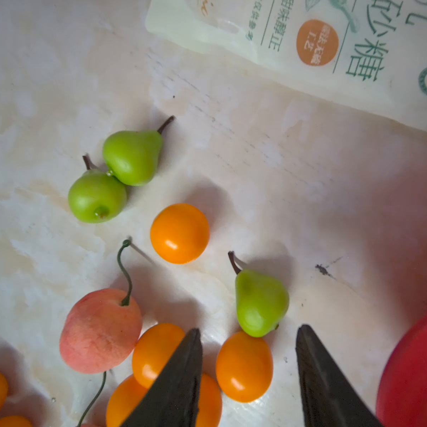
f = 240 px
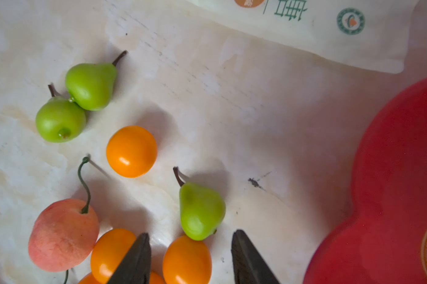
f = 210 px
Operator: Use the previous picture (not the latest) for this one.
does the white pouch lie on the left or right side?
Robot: right
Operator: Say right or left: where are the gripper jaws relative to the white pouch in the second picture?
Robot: left
